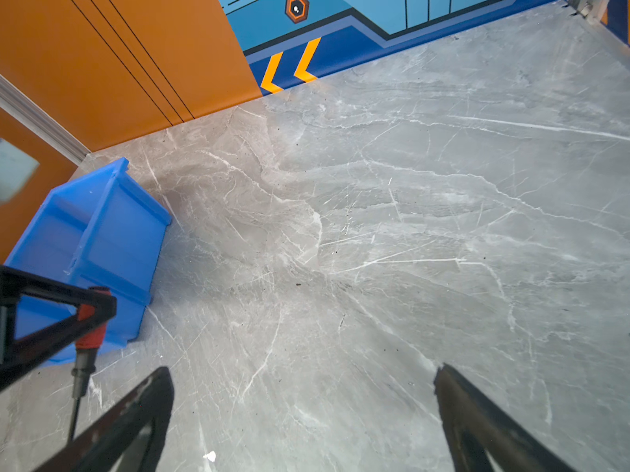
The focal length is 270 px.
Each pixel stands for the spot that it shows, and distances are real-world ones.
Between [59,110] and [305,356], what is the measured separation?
0.93 meters

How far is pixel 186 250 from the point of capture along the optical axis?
407 millimetres

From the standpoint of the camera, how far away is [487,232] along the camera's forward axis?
10.92 inches

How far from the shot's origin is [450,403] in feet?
0.29

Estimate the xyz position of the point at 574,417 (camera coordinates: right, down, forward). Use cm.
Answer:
(18.1, 11.9, 19.6)

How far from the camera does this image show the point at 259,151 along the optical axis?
478 mm

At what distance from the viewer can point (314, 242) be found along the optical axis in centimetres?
33.9

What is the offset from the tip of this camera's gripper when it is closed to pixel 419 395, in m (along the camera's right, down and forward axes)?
(0.092, 0.076, 0.133)

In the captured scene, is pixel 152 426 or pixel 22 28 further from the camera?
pixel 22 28

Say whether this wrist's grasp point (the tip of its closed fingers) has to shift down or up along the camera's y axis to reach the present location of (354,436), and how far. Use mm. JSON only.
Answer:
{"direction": "down", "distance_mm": 109}

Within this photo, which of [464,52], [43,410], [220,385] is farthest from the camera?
[464,52]

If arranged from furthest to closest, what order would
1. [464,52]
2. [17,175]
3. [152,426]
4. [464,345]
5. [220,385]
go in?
1. [464,52]
2. [220,385]
3. [464,345]
4. [17,175]
5. [152,426]

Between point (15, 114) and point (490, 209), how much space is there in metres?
1.12

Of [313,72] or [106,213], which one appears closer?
[106,213]

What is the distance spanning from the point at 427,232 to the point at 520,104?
214 millimetres

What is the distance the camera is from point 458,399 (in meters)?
0.08

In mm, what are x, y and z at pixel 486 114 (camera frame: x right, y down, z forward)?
(226, -152, 355)

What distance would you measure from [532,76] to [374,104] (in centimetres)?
21.0

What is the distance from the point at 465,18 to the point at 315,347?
23.18 inches

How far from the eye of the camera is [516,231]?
10.61 inches

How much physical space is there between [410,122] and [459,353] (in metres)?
0.30

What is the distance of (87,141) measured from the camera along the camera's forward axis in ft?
2.54

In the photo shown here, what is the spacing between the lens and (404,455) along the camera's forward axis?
0.21 m

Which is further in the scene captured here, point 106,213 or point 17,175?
point 106,213

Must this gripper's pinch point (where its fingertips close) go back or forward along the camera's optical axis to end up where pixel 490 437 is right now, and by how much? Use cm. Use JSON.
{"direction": "back", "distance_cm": 2.4}

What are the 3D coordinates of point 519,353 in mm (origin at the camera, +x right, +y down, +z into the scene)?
(164, 88, 222)

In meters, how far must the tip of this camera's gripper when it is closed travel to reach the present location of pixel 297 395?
0.19
